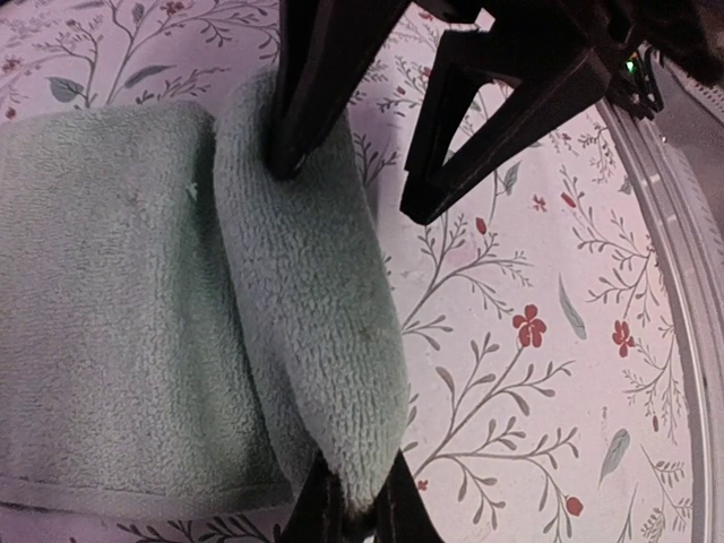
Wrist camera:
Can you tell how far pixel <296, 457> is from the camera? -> 8.4 centimeters
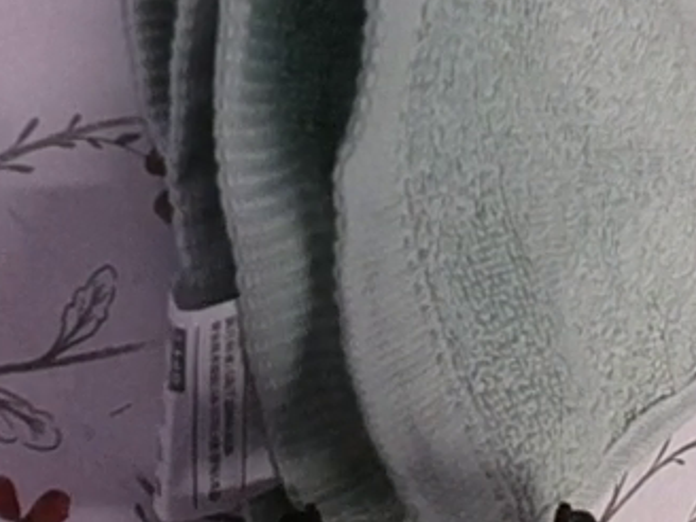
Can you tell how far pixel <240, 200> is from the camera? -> 8.0 centimeters
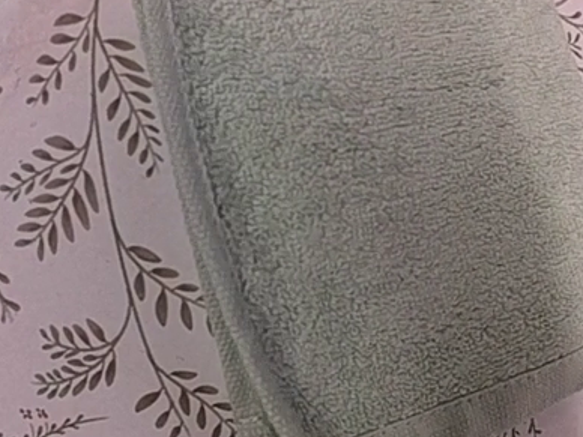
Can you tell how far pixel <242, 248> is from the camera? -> 11.5 centimeters
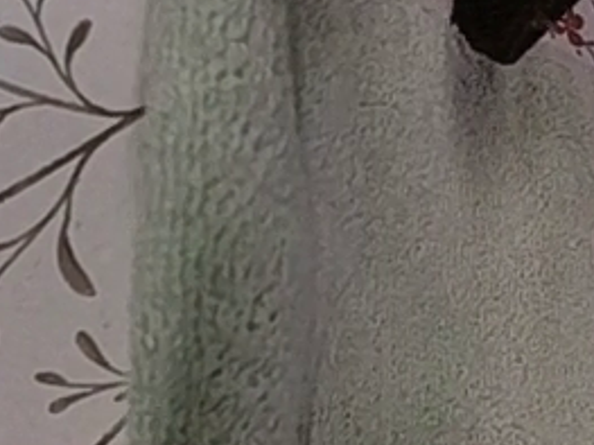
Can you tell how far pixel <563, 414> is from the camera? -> 15.1 centimeters
